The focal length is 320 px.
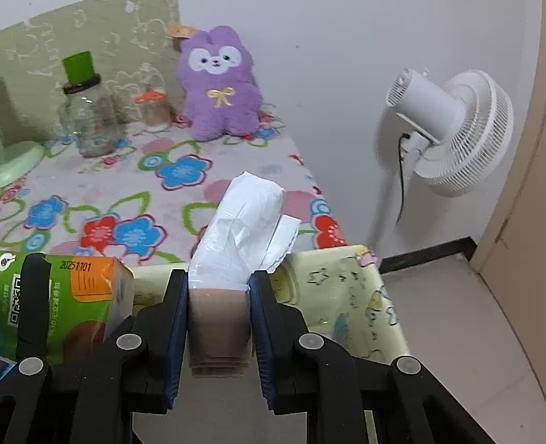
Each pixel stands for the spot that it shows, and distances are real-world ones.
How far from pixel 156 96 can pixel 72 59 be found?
0.167 metres

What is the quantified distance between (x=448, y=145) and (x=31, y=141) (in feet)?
2.928

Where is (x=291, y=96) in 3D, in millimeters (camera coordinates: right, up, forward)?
(48, 273, 670)

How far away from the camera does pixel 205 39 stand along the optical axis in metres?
0.516

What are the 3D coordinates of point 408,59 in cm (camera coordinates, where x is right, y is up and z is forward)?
(34.6, 37.9, 66.1)

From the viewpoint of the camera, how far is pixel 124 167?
18.61 inches

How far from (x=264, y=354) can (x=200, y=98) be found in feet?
1.622

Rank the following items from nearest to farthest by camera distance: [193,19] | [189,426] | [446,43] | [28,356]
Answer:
[28,356] → [189,426] → [193,19] → [446,43]

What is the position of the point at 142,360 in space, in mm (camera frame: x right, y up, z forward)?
(-32, -36, 72)

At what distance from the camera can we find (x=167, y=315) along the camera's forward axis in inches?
3.52

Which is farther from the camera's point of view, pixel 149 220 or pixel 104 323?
pixel 149 220

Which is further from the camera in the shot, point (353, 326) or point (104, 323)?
point (353, 326)

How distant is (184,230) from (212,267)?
0.259 metres

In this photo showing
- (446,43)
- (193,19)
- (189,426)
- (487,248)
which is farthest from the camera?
(487,248)

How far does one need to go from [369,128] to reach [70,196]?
683 mm

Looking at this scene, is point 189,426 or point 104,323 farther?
point 189,426

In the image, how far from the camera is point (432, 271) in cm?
122.6

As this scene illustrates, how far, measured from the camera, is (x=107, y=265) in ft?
0.365

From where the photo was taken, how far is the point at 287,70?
0.629 meters

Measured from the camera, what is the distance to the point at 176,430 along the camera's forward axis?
0.192m

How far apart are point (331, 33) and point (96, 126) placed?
1.667 ft

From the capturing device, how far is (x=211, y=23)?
1.743 ft

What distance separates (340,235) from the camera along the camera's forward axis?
14.24 inches
